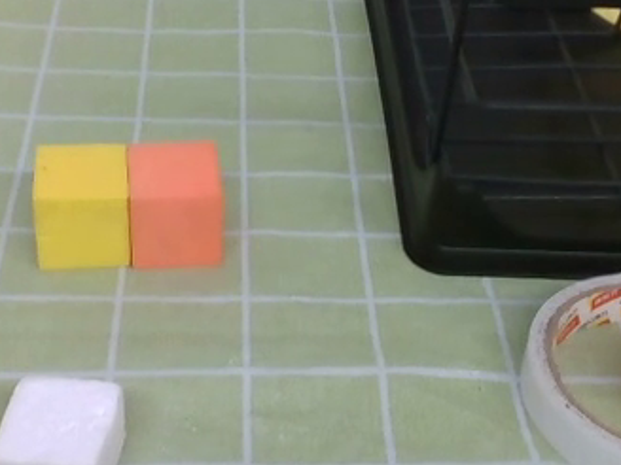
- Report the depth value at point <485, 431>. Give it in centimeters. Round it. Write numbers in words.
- forty-two centimetres
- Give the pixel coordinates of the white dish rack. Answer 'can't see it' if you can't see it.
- can't see it
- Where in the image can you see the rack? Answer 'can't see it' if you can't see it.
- <608, 229>
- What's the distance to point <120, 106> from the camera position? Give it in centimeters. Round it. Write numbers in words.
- fifty-seven centimetres
